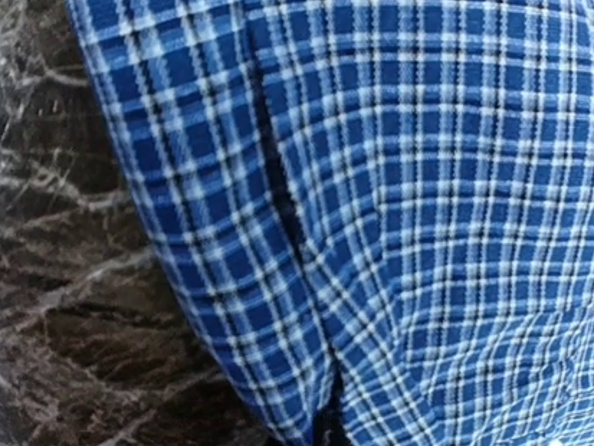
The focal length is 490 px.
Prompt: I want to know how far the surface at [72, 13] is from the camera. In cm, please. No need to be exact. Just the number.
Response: 5

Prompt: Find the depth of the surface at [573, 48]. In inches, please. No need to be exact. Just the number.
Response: 3

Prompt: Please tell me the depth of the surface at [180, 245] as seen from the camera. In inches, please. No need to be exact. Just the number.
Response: 3

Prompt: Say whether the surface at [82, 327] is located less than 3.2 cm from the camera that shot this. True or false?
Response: False.

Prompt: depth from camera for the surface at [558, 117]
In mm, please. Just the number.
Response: 77

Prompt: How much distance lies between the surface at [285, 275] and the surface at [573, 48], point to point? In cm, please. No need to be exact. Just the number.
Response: 6

